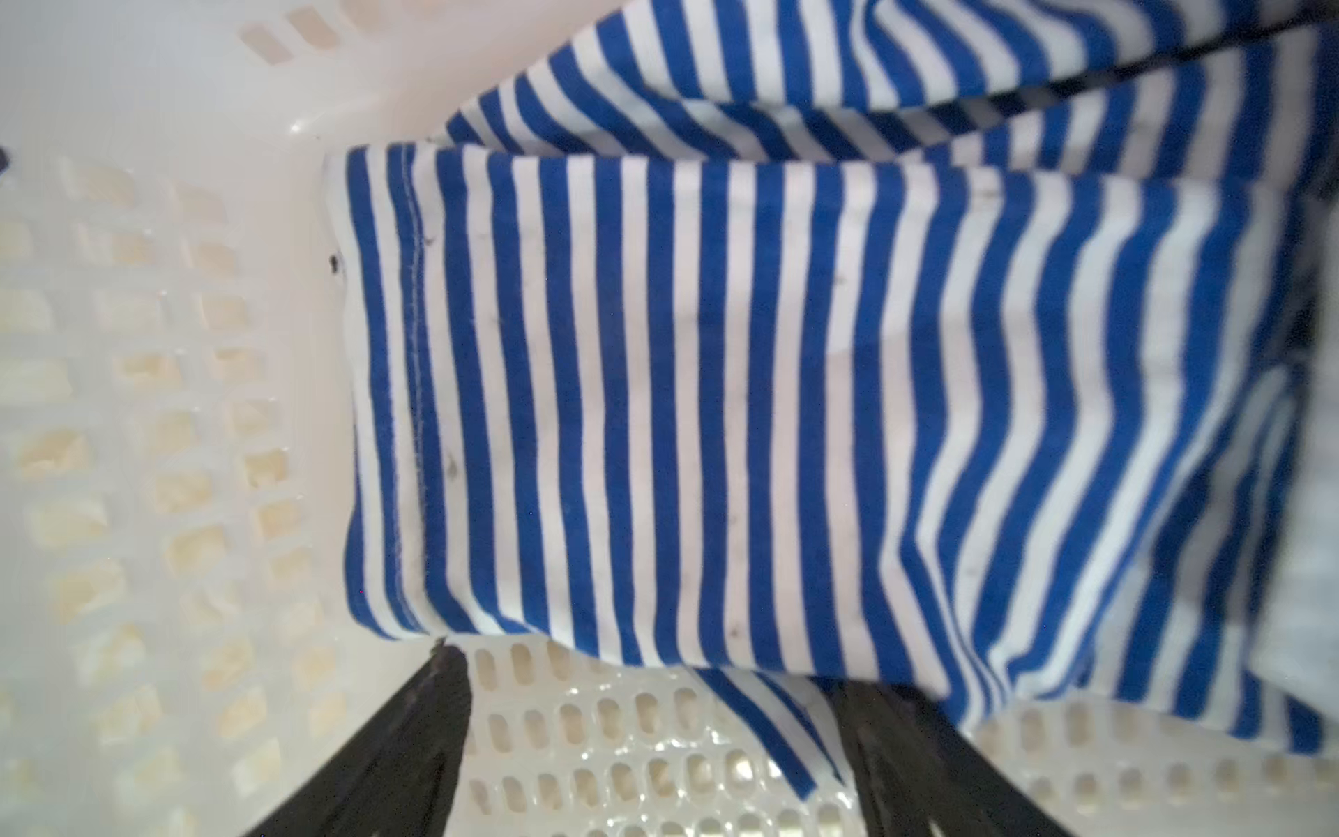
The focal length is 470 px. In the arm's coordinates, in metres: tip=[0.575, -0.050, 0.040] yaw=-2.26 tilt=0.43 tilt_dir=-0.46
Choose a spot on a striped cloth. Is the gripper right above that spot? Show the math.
Striped cloth: pixel (662, 306)
Going straight down, the gripper lands at: (659, 664)
Error right in the picture ≈ 0.000 m
Error up in the picture ≈ 0.069 m
Picture right, in the arm's axes = (cos(yaw), sin(yaw)) = (cos(-2.26), sin(-2.26)) = (-0.636, -0.772)
Picture up, in the arm's axes = (-sin(yaw), cos(yaw)) = (0.772, -0.636)
Move = error right × picture right + error up × picture up = 0.000 × (-0.636, -0.772) + 0.069 × (0.772, -0.636) = (0.053, -0.044) m
Target = tip + move = (0.575, -0.050) + (0.053, -0.044) = (0.628, -0.094) m
Length of the move = √(0.053² + (-0.044)²) = 0.069 m
Lined up (within 0.02 m)? 0.069 ≥ 0.02, so no
